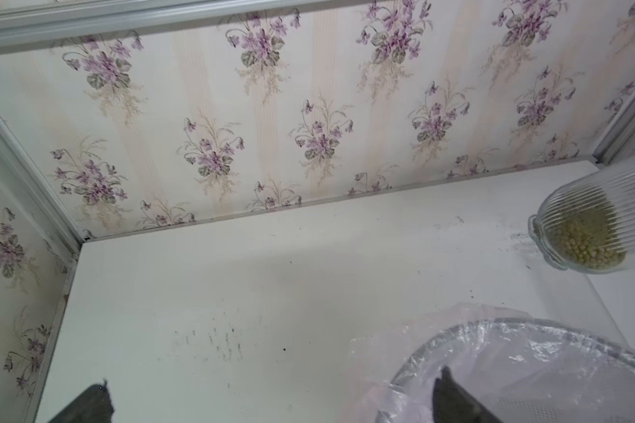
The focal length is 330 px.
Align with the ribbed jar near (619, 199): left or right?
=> Right
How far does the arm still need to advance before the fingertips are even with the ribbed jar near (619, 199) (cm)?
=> About 18.1 centimeters
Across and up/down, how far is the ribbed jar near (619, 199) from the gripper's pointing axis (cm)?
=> Right 28.4 centimeters and down 2.2 centimeters
